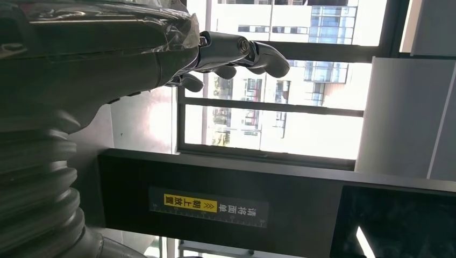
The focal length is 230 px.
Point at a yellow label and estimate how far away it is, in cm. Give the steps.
Pixel: (181, 201)
Edge pixels: (164, 199), (216, 206)
Size in the image = sqrt((216 - 164)^2 + (206 - 199)^2) = 52 px
True size ≈ 8.2 cm
Depth = focal length * true size / size in the image = 230 * 8.2 / 52 = 36.3 cm
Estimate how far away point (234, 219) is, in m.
0.341
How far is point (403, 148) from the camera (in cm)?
162.9
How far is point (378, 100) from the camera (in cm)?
163.3
